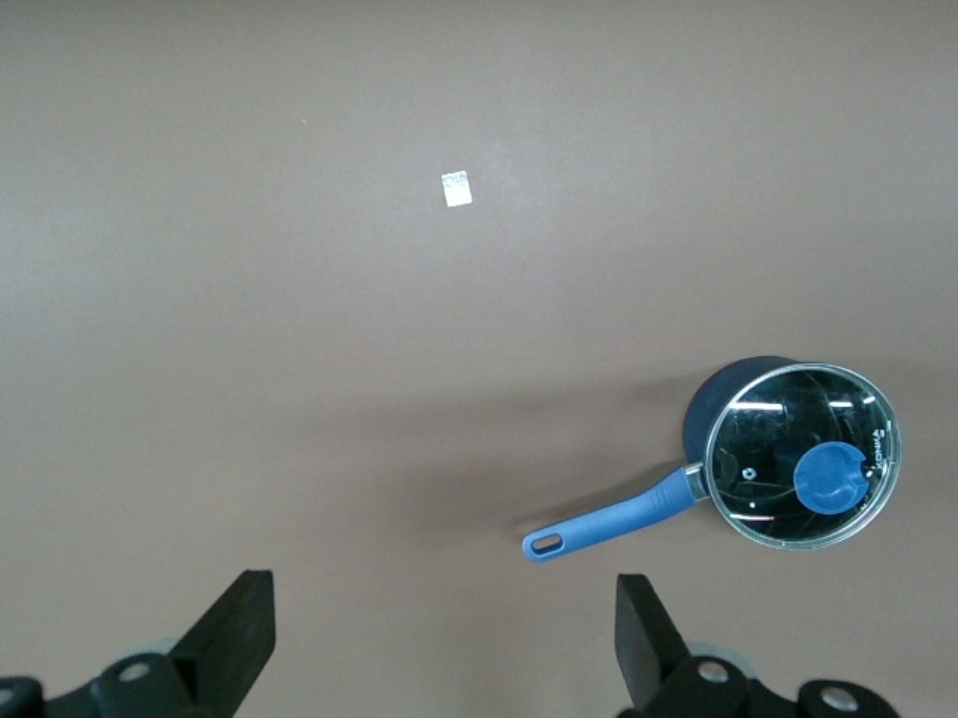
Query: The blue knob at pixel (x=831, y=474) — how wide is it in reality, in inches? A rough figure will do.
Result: Around 2 inches, I'd say.
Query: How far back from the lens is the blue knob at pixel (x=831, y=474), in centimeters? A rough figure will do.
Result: It's 46 centimeters away.
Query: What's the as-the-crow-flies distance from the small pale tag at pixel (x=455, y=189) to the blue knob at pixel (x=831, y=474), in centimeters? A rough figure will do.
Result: About 41 centimeters.
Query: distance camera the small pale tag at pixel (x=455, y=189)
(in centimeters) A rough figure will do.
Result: 56 centimeters.
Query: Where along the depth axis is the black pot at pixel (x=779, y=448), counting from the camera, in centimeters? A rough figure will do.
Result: About 51 centimeters from the camera.
